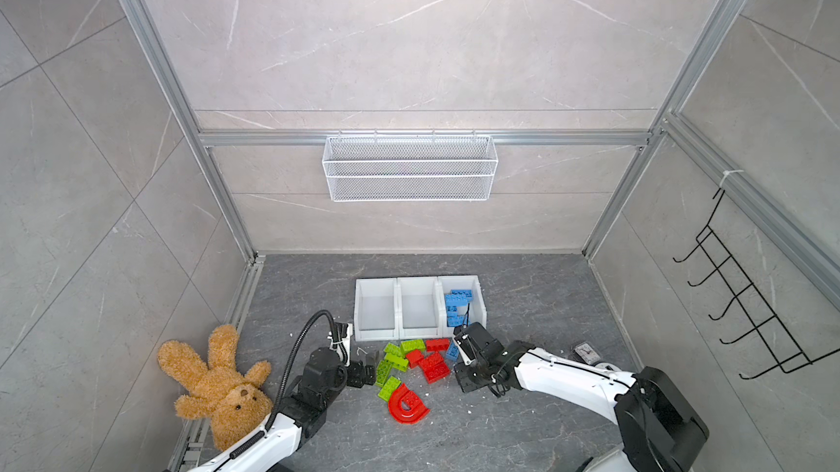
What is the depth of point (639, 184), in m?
1.033
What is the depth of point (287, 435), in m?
0.569
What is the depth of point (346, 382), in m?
0.747
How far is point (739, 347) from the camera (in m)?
0.732
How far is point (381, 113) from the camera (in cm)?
90.2
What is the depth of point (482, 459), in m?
0.815
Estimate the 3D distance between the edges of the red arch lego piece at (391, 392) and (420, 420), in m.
0.097
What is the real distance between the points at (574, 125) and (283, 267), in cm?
96.1
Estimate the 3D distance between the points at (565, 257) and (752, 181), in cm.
56.3
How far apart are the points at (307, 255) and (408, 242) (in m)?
0.354
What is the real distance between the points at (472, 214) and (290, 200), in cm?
57.4
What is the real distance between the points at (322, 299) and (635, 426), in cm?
87.1
